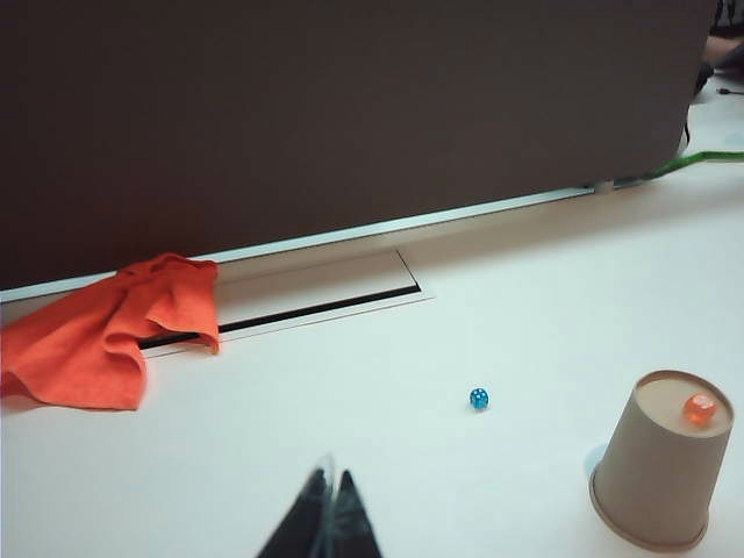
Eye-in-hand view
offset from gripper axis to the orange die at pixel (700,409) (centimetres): 18.6 to the right and 12.8 down
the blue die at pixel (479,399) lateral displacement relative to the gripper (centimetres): 8.6 to the right
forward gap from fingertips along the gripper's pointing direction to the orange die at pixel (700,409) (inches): 6.4
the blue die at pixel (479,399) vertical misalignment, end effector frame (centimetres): 21.2 down
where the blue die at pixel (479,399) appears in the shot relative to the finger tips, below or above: above
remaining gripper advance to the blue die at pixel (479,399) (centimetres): 26.3
